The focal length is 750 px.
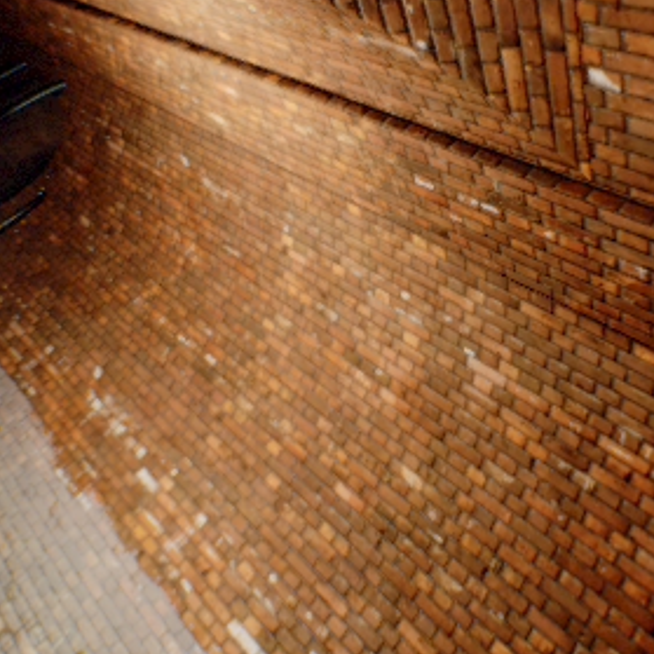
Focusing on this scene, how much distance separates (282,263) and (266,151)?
102cm

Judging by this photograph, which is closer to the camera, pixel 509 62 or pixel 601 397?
pixel 509 62

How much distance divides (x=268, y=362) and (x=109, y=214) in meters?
2.99

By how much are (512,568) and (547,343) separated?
4.52ft

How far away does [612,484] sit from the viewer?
4.14 meters

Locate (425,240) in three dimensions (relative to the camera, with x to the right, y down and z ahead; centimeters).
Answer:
(62, -56, 462)

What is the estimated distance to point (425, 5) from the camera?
9.28 feet

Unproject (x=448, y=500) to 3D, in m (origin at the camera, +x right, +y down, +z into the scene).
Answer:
(0.79, 1.06, 4.92)

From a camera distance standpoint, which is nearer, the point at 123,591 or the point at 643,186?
the point at 643,186

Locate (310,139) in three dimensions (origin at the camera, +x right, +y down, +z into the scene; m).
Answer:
(-0.10, -1.21, 4.64)

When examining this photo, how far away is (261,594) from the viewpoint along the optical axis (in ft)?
17.8

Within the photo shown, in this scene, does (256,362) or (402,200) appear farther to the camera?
(256,362)

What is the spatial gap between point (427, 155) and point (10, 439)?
5.11m

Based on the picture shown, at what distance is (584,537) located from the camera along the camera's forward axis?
4.30 m

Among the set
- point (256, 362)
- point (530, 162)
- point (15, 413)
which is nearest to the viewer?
point (530, 162)

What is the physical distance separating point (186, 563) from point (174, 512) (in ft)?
1.44

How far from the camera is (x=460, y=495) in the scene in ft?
16.0

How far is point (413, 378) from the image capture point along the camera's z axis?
513cm

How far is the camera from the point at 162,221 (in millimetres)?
7282

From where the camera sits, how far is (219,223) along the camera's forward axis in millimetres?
6595

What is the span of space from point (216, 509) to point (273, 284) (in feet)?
5.74

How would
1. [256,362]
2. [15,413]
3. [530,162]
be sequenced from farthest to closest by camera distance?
[15,413], [256,362], [530,162]

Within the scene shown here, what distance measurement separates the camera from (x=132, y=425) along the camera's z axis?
6.72 meters
